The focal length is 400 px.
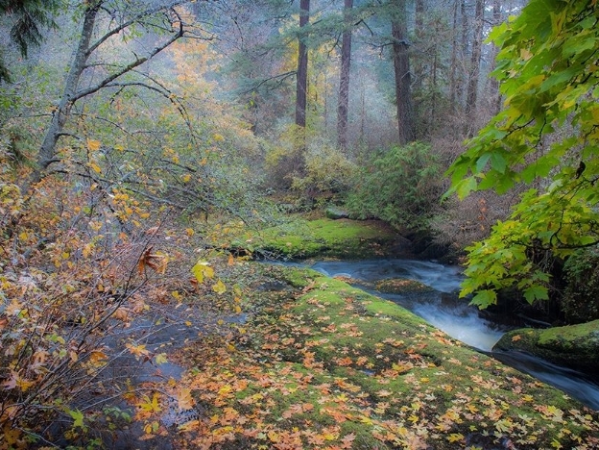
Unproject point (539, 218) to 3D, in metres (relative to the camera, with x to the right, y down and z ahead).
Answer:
(1.72, -0.04, 2.86)

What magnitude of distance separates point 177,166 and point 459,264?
9.44 m

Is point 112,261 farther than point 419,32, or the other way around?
point 419,32

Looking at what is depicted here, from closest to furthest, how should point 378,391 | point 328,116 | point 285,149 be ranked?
point 378,391, point 285,149, point 328,116

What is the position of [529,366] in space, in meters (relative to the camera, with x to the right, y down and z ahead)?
(3.95, 2.43, 6.87)

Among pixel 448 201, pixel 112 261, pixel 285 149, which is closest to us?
pixel 112 261

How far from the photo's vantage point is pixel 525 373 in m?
6.42

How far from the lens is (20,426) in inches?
127

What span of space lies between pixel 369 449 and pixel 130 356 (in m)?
3.53

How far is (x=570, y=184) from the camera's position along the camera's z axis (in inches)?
100

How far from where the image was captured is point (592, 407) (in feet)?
19.4

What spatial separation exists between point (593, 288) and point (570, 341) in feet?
6.15

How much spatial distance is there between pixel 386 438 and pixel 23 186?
19.6ft

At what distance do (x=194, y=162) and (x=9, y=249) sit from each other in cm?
337

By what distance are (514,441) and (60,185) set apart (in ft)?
22.4

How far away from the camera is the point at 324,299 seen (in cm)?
874

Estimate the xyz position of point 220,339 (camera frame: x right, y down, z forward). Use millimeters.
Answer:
(-1302, 1887, 6645)

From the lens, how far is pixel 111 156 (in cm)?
623

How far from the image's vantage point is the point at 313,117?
22491 millimetres

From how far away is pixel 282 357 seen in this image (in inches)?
247

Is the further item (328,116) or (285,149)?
(328,116)

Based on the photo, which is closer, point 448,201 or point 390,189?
point 448,201

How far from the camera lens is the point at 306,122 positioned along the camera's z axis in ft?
71.1
